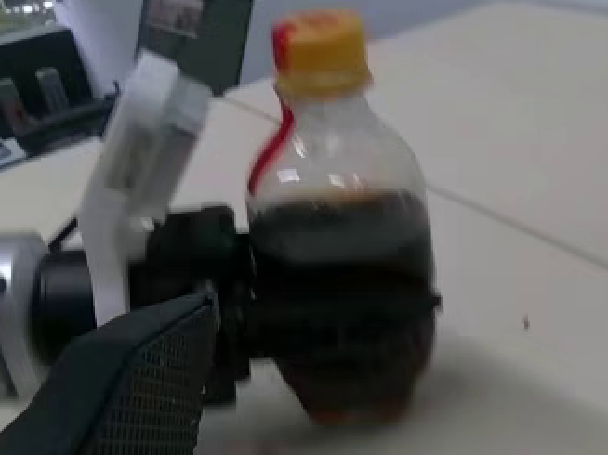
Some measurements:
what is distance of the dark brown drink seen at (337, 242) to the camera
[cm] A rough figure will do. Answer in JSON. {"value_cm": 25}
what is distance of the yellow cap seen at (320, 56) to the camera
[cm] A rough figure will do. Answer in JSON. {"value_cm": 23}
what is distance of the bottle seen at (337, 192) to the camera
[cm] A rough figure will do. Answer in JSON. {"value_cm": 24}
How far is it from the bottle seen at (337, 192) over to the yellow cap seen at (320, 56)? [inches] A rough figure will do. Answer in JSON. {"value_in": 2}
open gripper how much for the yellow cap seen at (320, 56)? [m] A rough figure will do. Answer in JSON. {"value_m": 0.03}
